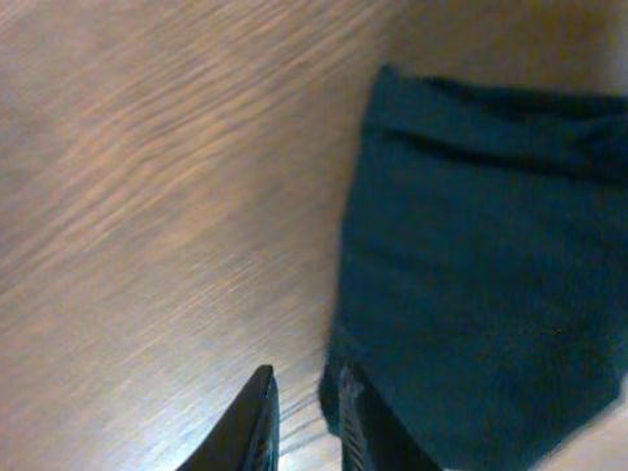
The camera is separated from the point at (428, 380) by 23 centimetres.
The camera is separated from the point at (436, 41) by 20 centimetres.
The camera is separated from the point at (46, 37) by 21 centimetres.
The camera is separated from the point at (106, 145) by 22 centimetres.
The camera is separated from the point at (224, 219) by 22 centimetres.
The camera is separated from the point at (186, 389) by 24 centimetres.
